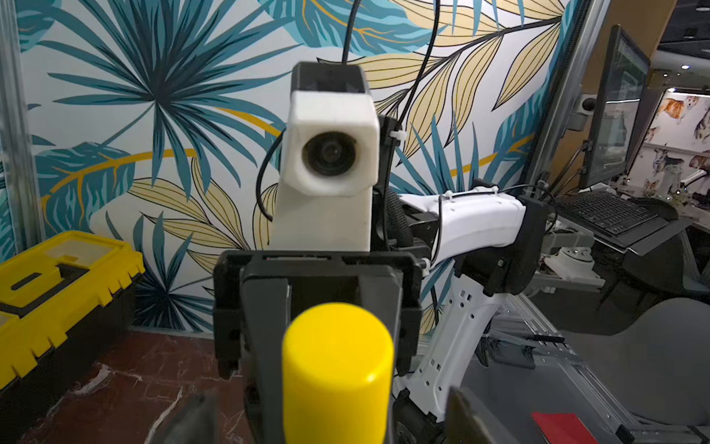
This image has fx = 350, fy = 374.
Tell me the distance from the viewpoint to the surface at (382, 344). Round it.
around 8 cm
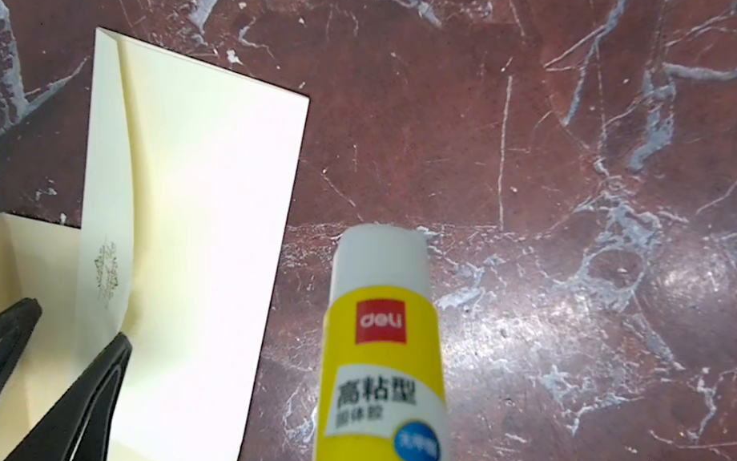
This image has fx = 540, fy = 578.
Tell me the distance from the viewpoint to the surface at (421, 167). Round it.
around 24 cm
